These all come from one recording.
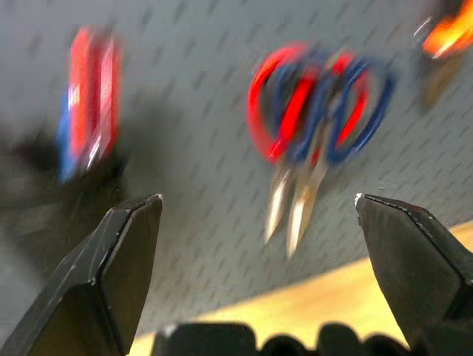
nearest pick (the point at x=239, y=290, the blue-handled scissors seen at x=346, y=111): the blue-handled scissors seen at x=346, y=111
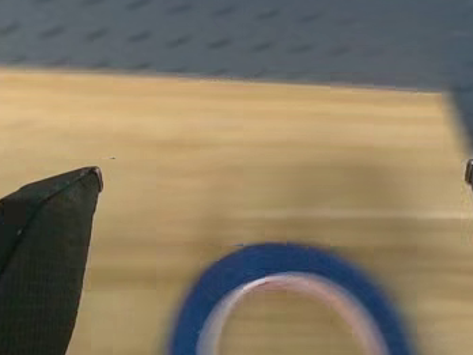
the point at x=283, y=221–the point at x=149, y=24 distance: 137 millimetres
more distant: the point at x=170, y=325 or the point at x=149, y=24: the point at x=149, y=24
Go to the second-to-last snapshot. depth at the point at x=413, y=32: 235 millimetres
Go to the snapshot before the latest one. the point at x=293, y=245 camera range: 327 millimetres
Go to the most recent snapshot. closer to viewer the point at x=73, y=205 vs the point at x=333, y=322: the point at x=73, y=205
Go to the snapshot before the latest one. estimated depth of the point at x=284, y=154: 235 millimetres
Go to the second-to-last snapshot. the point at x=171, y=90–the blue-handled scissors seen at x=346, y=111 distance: 135 millimetres
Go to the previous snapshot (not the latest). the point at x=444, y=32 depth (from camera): 220 millimetres
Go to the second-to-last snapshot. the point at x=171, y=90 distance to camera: 212 millimetres
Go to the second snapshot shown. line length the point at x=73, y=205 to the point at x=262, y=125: 228 millimetres
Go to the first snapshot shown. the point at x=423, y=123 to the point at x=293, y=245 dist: 181 millimetres
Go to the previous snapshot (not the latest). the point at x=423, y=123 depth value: 282 millimetres
